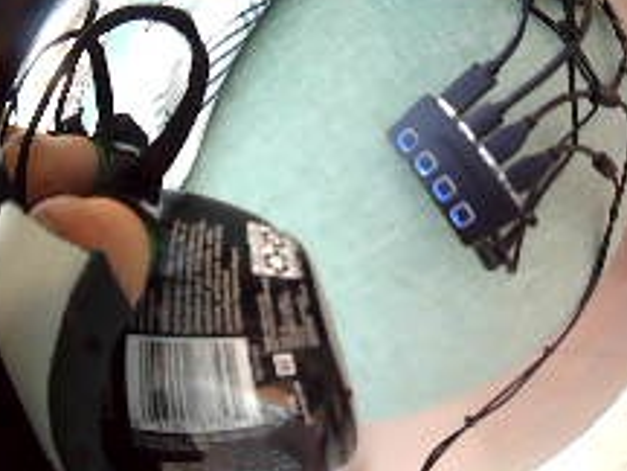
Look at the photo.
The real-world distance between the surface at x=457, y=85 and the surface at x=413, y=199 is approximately 80 millimeters.
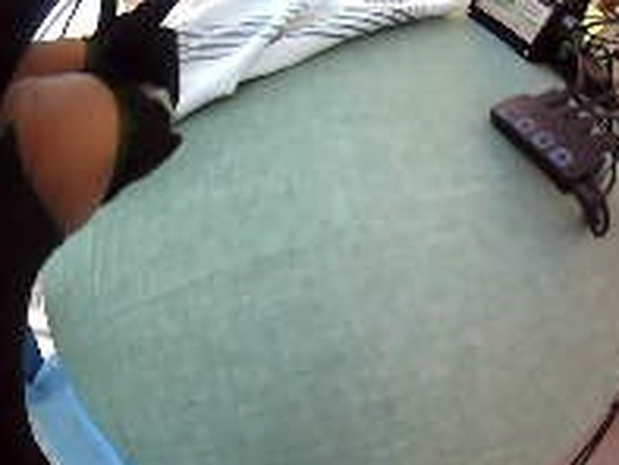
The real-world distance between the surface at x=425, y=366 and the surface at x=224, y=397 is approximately 115 millimeters.
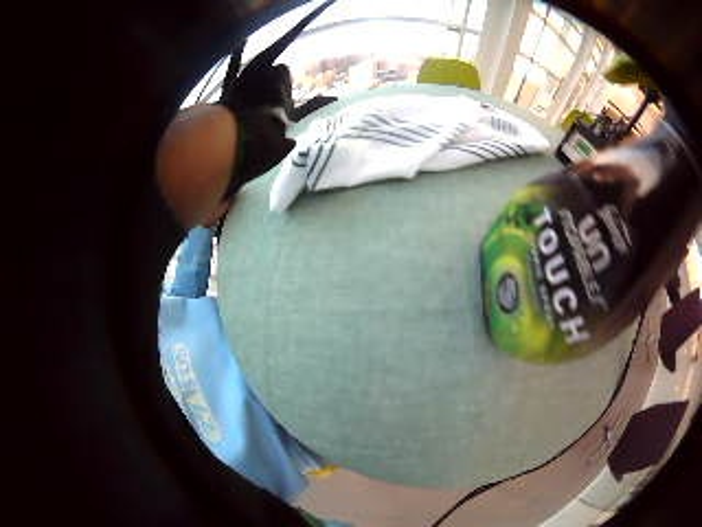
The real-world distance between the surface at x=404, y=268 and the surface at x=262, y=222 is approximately 202 millimeters.
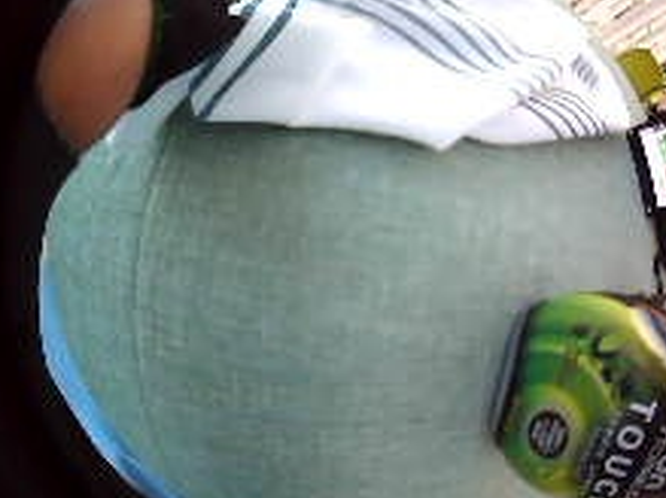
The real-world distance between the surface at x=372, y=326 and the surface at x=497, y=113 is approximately 136 millimeters.
